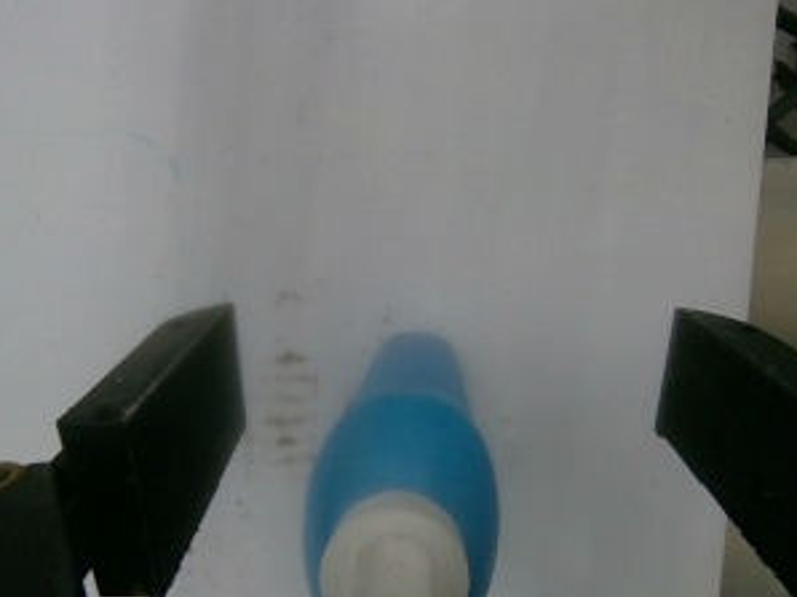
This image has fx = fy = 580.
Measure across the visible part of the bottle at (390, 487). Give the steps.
Physical size ~ 4.8 cm
Edges: (308, 487), (496, 487)
Size in pixels = 496 - 308 = 188 px
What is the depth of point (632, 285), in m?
0.30
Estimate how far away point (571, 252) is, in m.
0.30
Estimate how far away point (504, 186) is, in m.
0.30
